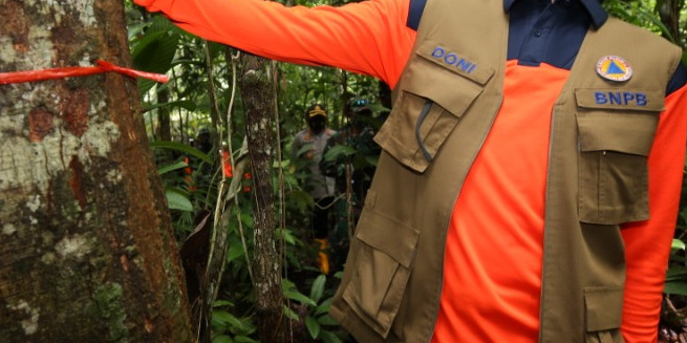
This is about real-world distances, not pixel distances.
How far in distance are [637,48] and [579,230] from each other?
16.5 inches

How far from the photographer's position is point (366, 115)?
399 cm

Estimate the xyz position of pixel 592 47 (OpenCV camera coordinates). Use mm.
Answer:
(526, -270, 1577)

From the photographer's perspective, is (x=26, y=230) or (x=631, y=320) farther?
(x=631, y=320)

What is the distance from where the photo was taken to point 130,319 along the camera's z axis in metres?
0.81

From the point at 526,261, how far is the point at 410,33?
22.1 inches

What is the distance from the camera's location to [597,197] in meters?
1.51

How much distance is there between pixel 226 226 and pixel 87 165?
1.31m

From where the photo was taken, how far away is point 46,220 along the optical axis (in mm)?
742

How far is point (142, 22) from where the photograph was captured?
9.54ft

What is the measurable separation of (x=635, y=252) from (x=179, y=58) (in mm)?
2069

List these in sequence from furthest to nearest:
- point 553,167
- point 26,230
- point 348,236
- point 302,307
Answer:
point 348,236 > point 302,307 > point 553,167 > point 26,230

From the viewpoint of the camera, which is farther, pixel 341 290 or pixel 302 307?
pixel 302 307

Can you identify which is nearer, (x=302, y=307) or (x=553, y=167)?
(x=553, y=167)

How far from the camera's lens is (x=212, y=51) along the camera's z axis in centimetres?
366

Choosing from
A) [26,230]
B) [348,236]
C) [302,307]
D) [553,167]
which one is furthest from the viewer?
[348,236]

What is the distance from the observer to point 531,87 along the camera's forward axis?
1560 millimetres

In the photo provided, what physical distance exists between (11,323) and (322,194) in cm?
494

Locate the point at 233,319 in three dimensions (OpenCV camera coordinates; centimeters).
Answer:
(-43, 57, 272)

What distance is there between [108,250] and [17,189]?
0.43 ft

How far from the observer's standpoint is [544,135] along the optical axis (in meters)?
1.53

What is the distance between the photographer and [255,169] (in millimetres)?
2049

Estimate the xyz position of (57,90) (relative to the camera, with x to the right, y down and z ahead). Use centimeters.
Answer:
(-33, -9, 76)
